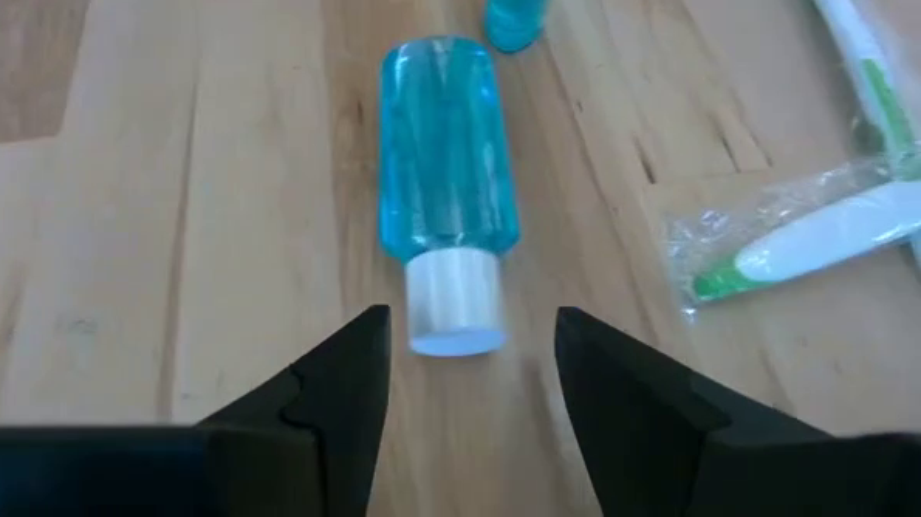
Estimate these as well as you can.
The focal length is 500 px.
What lateral correction lines the TCP up with the teal tube @ x=448, y=169? [mm] Format: JSON Count right as positive. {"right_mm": -5}
Along the tool's pointing axis, how far past the tip is the teal tube @ x=448, y=169? [mm] Format: JSON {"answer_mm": 28}
Using the camera on my hand, how far up or down is the teal tube @ x=448, y=169 from where I point? [mm] Format: JSON Positive means down. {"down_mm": -28}
